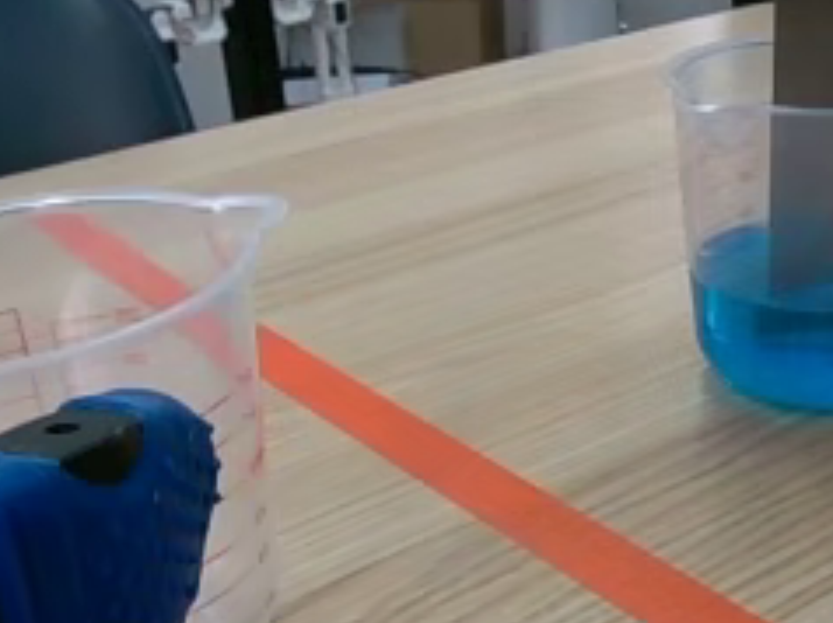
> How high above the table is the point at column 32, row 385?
Approx. 0.080 m
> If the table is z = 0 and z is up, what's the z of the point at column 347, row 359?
Approx. 0.000 m
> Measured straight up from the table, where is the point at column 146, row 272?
Approx. 0.073 m
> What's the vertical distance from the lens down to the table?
Approx. 0.171 m
